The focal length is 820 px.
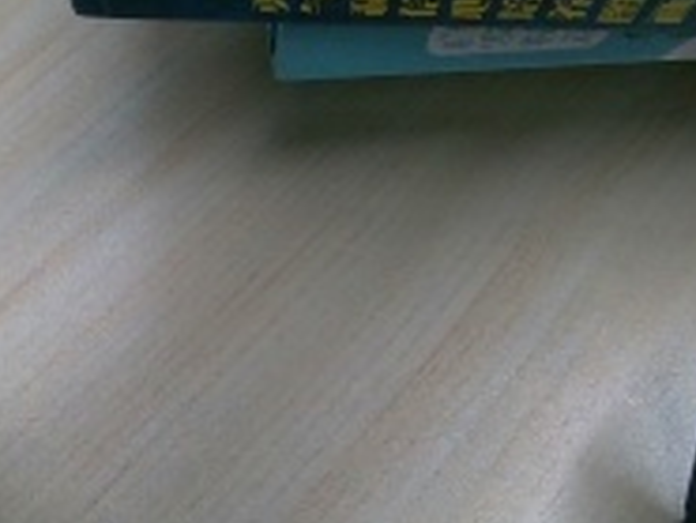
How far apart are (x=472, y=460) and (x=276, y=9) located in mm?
58

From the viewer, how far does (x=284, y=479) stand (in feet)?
0.320

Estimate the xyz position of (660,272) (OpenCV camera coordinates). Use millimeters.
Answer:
(42, 2, 121)

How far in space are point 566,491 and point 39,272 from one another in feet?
0.240

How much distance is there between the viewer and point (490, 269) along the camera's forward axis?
118mm

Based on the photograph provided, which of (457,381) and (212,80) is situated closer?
(457,381)

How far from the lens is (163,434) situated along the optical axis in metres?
0.098

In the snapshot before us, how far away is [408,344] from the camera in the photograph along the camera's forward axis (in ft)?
0.359

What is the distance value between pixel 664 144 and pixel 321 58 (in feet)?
0.205

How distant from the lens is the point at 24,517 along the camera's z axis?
0.090m

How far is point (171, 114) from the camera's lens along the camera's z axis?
0.124m

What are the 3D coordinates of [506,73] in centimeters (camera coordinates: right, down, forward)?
(2.4, -2.9, 13.7)

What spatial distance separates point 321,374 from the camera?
0.106 m

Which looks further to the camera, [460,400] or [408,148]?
[408,148]

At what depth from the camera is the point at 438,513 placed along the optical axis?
0.098 metres

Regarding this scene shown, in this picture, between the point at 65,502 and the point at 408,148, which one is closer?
the point at 65,502

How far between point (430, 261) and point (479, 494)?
0.033m

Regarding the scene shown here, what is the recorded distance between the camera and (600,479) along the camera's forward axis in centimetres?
10.4

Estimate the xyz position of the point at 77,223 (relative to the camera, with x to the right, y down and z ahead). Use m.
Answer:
(-0.038, -0.005, 0.112)

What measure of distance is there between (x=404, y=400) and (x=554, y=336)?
0.023 metres

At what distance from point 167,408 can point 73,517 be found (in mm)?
18
